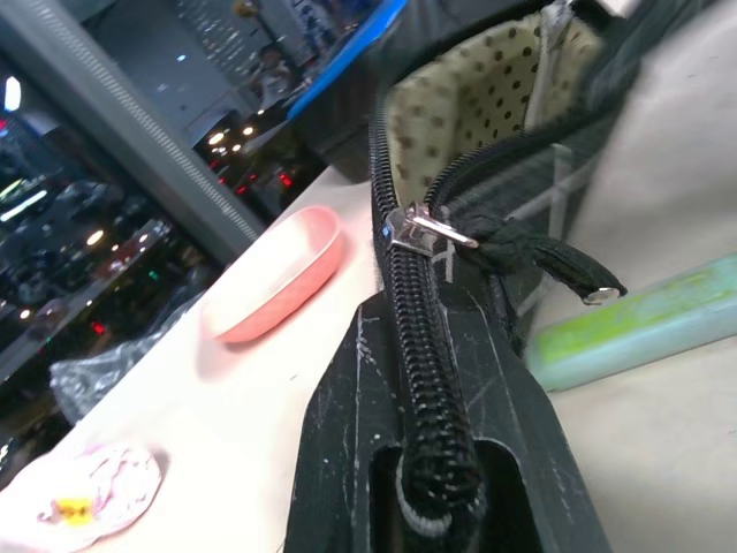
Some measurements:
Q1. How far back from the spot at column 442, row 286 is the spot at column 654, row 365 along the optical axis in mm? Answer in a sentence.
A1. Subtracting the depth of the spot at column 442, row 286 from that of the spot at column 654, row 365 gives 73 mm.

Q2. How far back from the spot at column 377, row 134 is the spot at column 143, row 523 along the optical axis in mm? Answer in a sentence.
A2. Subtracting the depth of the spot at column 377, row 134 from that of the spot at column 143, row 523 gives 139 mm.

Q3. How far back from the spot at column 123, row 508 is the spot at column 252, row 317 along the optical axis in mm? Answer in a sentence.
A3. Subtracting the depth of the spot at column 123, row 508 from that of the spot at column 252, row 317 gives 76 mm.

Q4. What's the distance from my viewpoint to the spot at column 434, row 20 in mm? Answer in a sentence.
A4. From where the picture was taken, the spot at column 434, row 20 is about 375 mm away.

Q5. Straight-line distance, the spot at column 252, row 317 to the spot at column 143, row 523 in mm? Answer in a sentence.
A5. A string stretched from the spot at column 252, row 317 to the spot at column 143, row 523 would measure 145 mm.

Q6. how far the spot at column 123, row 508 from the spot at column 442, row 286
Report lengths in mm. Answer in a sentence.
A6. Measured point to point, the spot at column 123, row 508 and the spot at column 442, row 286 are 278 mm apart.

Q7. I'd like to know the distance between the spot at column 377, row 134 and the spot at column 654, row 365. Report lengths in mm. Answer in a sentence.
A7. From the spot at column 377, row 134 to the spot at column 654, row 365 it is 119 mm.

